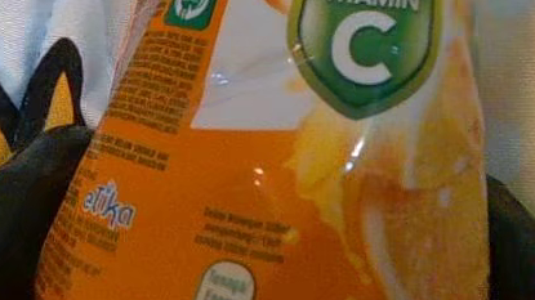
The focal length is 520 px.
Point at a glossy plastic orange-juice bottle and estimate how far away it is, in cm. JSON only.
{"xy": [294, 124], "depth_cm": 5.8}
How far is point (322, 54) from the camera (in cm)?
6.0
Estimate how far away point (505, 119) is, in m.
0.089
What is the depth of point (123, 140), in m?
0.064
